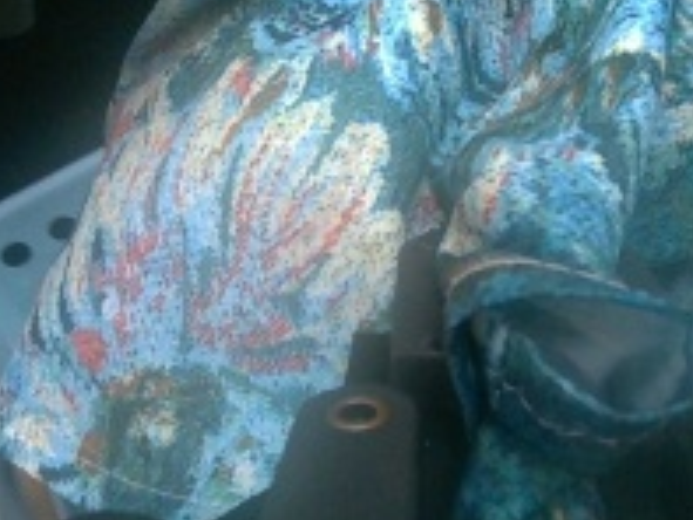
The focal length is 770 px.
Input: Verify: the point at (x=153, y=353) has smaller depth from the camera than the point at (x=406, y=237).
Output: no
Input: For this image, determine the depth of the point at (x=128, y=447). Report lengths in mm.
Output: 142 mm
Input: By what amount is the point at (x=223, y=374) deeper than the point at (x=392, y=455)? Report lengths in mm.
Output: 60 mm
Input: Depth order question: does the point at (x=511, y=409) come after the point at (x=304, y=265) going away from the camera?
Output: no
